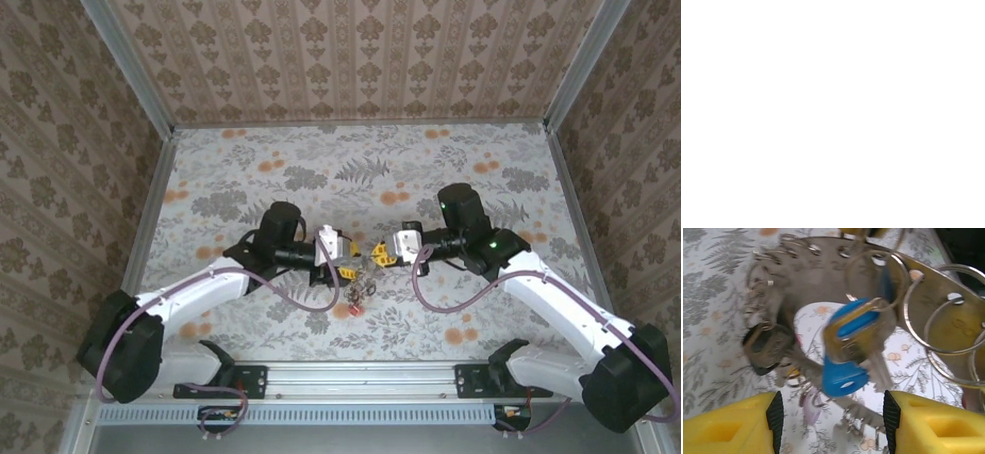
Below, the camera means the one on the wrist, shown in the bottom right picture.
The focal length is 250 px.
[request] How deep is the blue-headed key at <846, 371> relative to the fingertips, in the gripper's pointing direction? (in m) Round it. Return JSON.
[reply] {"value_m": 0.01}
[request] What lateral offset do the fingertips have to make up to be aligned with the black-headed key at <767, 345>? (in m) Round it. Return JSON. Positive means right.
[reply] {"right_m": -0.03}
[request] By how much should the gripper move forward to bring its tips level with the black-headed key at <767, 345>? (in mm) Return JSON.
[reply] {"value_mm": 40}
